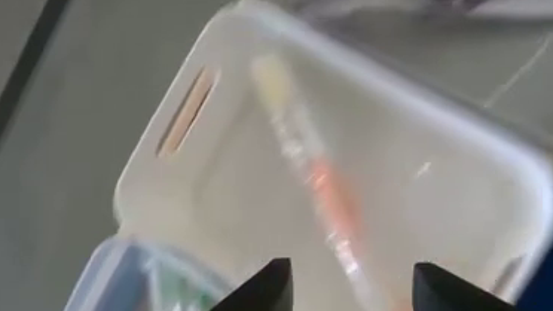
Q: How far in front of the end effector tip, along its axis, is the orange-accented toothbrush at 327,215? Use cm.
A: Along the gripper's pointing direction, the orange-accented toothbrush at 327,215 lies ahead of the fingertips by 15.1 centimetres.
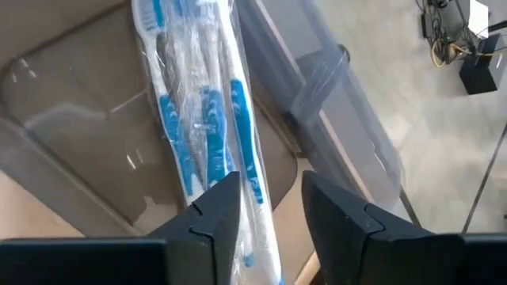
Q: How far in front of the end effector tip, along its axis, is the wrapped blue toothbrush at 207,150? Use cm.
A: Along the gripper's pointing direction, the wrapped blue toothbrush at 207,150 lies ahead of the fingertips by 2.6 centimetres.
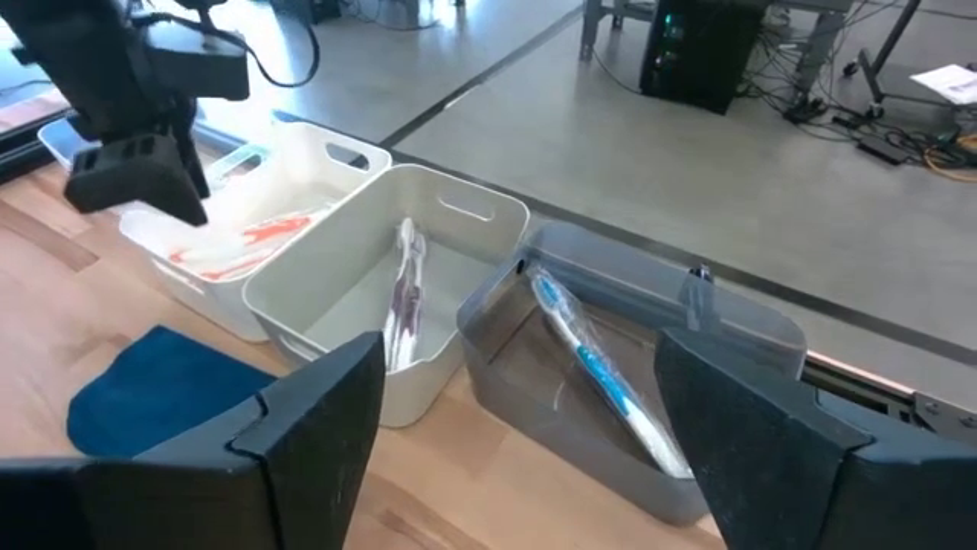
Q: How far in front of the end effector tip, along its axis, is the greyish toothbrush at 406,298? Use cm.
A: Along the gripper's pointing direction, the greyish toothbrush at 406,298 lies ahead of the fingertips by 28.1 centimetres.
